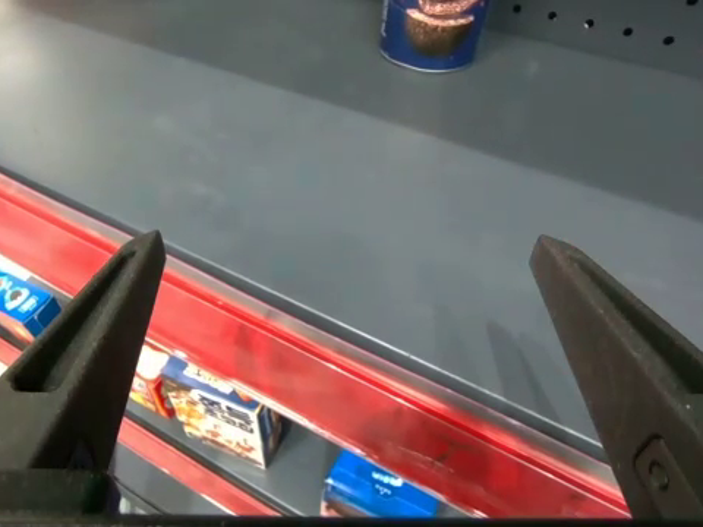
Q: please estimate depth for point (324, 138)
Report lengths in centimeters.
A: Estimated at 23.4 cm.
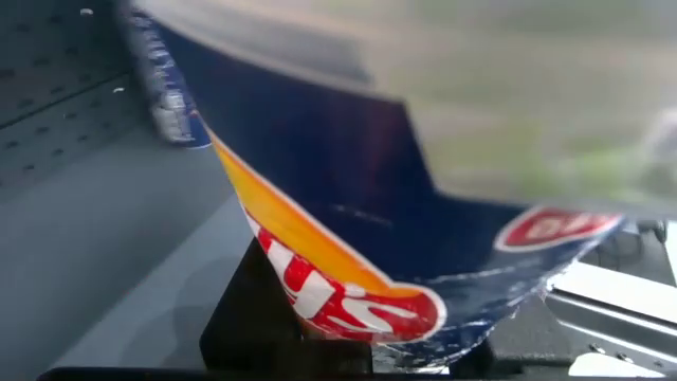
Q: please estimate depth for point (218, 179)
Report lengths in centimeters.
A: Estimated at 32.3 cm.
